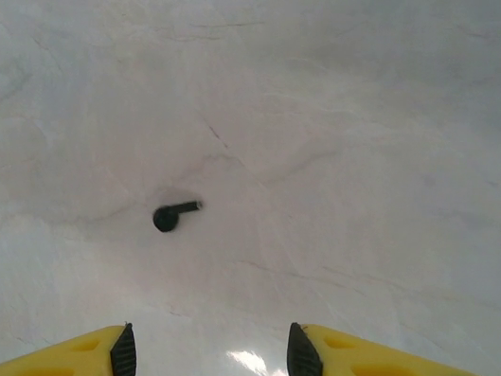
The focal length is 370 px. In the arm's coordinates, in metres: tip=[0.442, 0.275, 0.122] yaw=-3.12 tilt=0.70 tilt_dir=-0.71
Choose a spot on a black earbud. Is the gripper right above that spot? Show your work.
Black earbud: pixel (171, 215)
Going straight down, the gripper lands at: (324, 271)
Gap right in the picture: about -0.089 m
Gap up in the picture: about 0.026 m
Picture right, in the arm's axes = (cos(yaw), sin(yaw)) = (cos(-3.12), sin(-3.12)) = (-1.000, -0.022)
Picture up, in the arm's axes = (-sin(yaw), cos(yaw)) = (0.022, -1.000)
Move = gap right * picture right + gap up * picture up = -0.089 * (-1.000, -0.022) + 0.026 * (0.022, -1.000) = (0.090, -0.024) m
New position = tip + move = (0.442, 0.275) + (0.090, -0.024) = (0.532, 0.251) m
Length of the move = sqrt(0.090^2 + (-0.024)^2) = 0.093 m
Lined up (within 0.02 m)? 0.093 >= 0.02, so no
